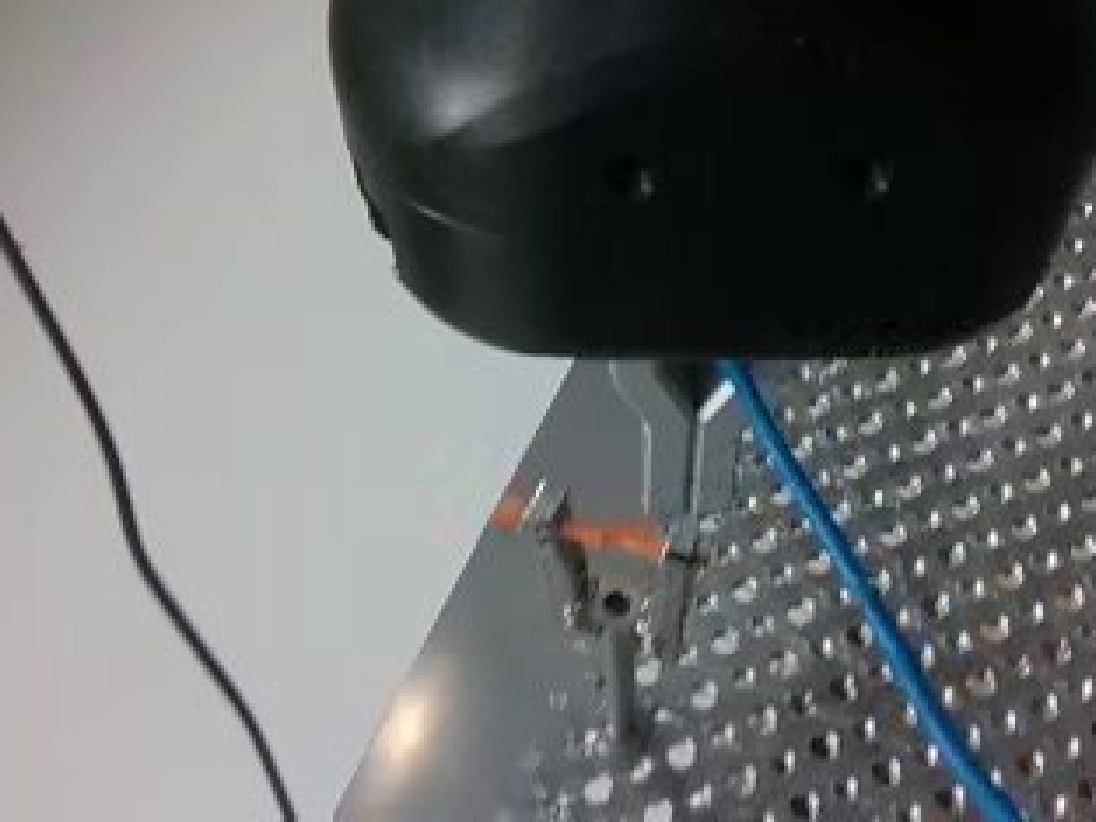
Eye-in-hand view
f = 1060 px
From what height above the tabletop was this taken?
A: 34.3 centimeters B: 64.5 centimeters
A
